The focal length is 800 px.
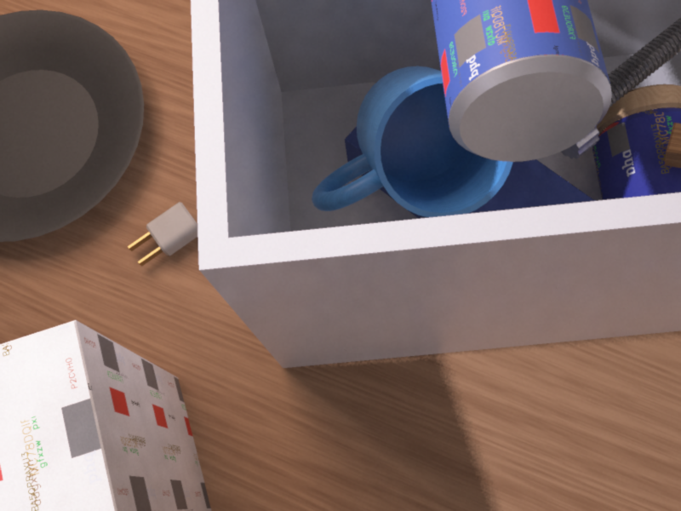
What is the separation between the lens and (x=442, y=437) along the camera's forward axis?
18.68 inches

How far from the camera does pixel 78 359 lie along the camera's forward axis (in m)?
0.331

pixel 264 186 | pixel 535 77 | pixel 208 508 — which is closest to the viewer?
pixel 535 77

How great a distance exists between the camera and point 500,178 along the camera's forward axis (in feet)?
1.281

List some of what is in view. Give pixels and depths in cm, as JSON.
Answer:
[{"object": "mug", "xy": [412, 152], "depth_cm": 46.6}, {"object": "charger", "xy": [168, 232], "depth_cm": 50.6}]

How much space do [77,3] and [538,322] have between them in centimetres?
40.2

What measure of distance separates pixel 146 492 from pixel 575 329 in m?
0.247

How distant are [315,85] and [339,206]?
167 millimetres

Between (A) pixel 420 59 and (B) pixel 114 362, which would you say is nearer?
(B) pixel 114 362

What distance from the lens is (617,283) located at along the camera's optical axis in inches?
13.94

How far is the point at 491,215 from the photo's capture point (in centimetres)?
28.2

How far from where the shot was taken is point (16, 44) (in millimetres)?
561

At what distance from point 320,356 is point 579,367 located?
0.515ft

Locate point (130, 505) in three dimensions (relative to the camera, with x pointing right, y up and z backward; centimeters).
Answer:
(-8.7, -10.4, -33.1)

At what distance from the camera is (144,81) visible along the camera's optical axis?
55.9 centimetres

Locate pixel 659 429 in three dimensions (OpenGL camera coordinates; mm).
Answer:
(187, -102, -468)

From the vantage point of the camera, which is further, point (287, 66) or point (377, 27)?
point (287, 66)

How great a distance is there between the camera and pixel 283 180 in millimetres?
499
